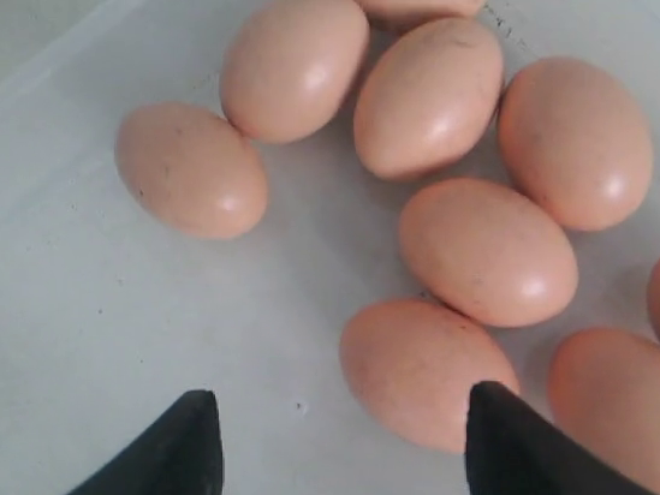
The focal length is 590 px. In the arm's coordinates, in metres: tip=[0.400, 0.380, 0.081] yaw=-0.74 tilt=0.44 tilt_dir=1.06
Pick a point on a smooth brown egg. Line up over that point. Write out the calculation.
Smooth brown egg: at (479, 245)
Where the gripper would land: (357, 388)
Offset right in the image ≈ 0.036 m
Offset up in the image ≈ 0.044 m
Image right, in the arm's axes = (cos(yaw), sin(yaw)) = (cos(-0.74), sin(-0.74)) = (0.738, -0.674)
Image up, in the arm's axes = (-sin(yaw), cos(yaw)) = (0.674, 0.738)
Move = offset right · image right + offset up · image up = 0.036 · (0.738, -0.674) + 0.044 · (0.674, 0.738) = (0.056, 0.008) m
Target = tip + move = (0.400, 0.380) + (0.056, 0.008) = (0.456, 0.388) m
Length of the move = √(0.056² + 0.008²) = 0.057 m
Already lined up (within 0.02 m)? 0.057 ≥ 0.02, so no
